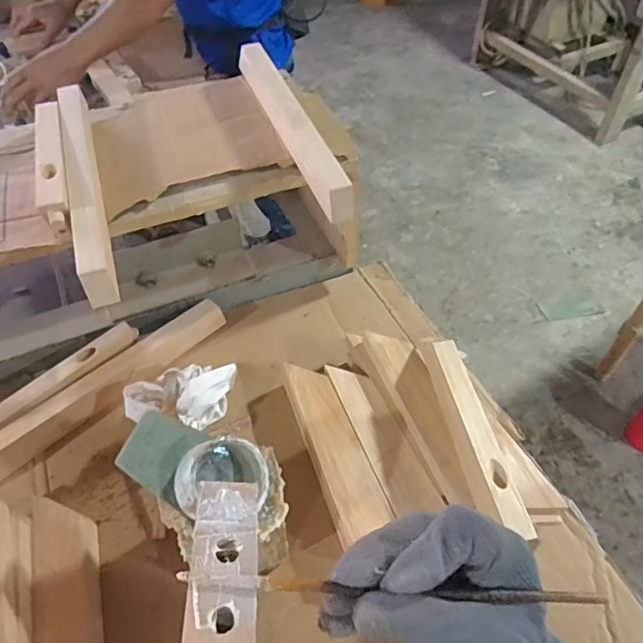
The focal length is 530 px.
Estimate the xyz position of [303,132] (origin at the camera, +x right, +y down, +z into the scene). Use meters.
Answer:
(-0.023, -0.247, 0.694)

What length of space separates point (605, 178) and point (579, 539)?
2.220 meters

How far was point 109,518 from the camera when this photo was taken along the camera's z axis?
695 millimetres

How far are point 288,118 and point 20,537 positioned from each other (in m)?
0.609

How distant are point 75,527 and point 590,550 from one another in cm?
62.3

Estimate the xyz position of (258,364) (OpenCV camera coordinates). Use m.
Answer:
(-0.102, 0.070, 0.859)

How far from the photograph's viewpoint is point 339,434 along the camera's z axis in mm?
702

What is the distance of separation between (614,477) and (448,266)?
933 mm

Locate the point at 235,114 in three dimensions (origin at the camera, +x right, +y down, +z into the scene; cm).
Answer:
(-13.5, -32.7, 84.0)

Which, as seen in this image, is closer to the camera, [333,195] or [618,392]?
[333,195]

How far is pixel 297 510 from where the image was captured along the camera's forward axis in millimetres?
692

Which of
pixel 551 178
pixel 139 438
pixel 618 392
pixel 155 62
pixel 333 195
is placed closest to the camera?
pixel 139 438

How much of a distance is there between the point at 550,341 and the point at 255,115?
53.89 inches

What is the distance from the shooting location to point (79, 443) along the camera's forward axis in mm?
759

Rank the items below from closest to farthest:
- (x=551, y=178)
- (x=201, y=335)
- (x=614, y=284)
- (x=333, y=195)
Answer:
(x=333, y=195)
(x=201, y=335)
(x=614, y=284)
(x=551, y=178)

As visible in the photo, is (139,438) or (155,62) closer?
(139,438)

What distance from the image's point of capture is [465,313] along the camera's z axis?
187.2 centimetres

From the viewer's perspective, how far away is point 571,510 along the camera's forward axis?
2.257 ft

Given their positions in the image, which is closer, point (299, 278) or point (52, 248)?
point (52, 248)

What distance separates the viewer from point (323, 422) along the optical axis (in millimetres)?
712

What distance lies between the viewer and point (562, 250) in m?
2.187

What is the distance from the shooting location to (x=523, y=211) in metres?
2.296

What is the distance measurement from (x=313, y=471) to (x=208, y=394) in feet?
0.595
